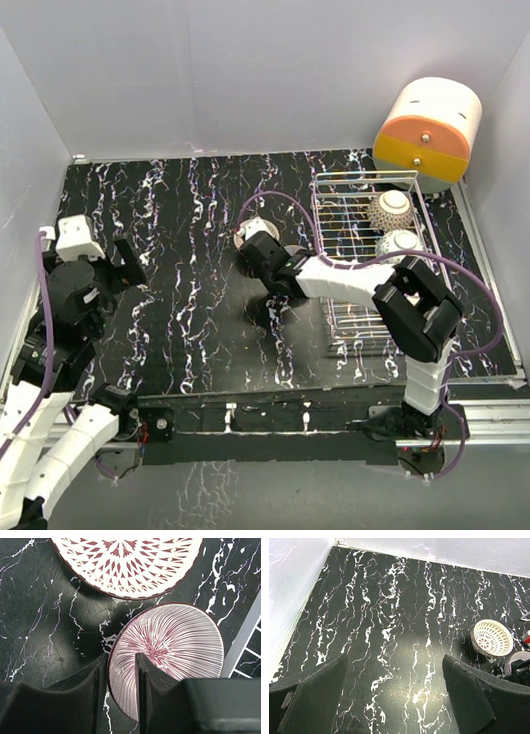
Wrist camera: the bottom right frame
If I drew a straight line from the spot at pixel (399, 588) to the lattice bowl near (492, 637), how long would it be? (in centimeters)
I'd say 33cm.

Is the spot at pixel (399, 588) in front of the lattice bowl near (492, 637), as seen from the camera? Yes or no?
No.

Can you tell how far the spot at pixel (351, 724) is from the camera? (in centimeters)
Approximately 35cm.

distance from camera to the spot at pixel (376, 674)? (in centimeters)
The camera is 41cm from the spot at pixel (376, 674).

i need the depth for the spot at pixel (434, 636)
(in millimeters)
Depth: 476mm.

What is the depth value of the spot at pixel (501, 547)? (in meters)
It's roughly 0.56m from the lens.

